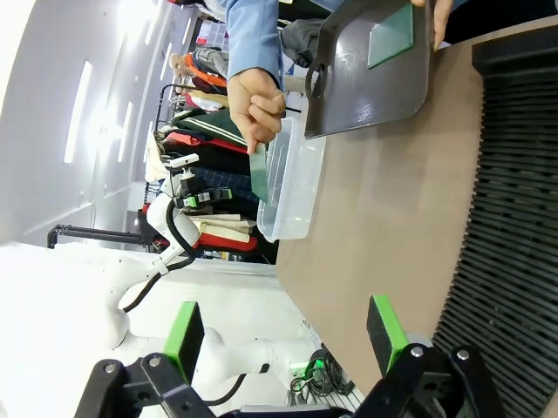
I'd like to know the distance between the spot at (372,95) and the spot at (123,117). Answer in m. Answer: Somewhere around 5.243 m.
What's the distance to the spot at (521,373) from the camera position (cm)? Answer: Estimated at 20.6 cm.
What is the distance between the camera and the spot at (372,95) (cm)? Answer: It's about 46.3 cm away.
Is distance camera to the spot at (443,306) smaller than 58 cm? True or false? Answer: True.
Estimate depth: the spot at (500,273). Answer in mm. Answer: The depth is 262 mm.
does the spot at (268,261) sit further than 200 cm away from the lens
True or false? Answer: True.
